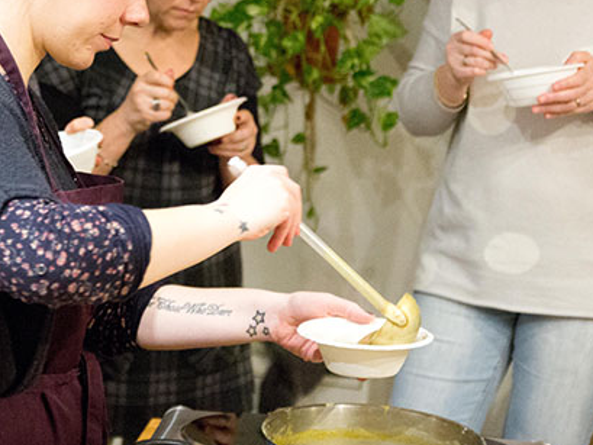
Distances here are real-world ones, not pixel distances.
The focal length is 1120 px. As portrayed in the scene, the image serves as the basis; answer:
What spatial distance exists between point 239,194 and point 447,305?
1.12 metres

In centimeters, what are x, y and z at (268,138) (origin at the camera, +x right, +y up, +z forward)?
(-8, 25, 325)

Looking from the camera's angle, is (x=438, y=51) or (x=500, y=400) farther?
(x=500, y=400)

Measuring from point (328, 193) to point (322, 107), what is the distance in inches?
10.1

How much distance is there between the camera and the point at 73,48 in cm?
130

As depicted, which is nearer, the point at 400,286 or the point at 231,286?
the point at 231,286

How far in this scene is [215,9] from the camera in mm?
2921

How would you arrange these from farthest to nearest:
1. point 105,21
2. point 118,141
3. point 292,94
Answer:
point 292,94 > point 118,141 > point 105,21

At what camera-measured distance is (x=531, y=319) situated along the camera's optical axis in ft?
7.42

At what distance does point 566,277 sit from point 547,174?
0.68 feet

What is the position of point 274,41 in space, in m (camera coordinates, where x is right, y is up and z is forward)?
(-0.06, 0.48, 2.95)

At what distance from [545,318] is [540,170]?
294 millimetres

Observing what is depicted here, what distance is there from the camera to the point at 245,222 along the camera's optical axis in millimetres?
1244

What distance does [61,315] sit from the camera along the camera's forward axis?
128cm

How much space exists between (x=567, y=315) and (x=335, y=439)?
0.93m

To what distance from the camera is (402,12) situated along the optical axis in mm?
3136

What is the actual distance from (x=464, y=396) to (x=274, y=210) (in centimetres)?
114

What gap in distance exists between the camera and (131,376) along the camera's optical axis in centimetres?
246

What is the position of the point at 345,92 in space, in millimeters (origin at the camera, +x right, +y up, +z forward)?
(135, 359, 3062)

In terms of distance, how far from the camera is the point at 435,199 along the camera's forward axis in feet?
7.92

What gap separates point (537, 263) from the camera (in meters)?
2.22

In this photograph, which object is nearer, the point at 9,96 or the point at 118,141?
the point at 9,96

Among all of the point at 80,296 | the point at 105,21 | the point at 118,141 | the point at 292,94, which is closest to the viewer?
the point at 80,296
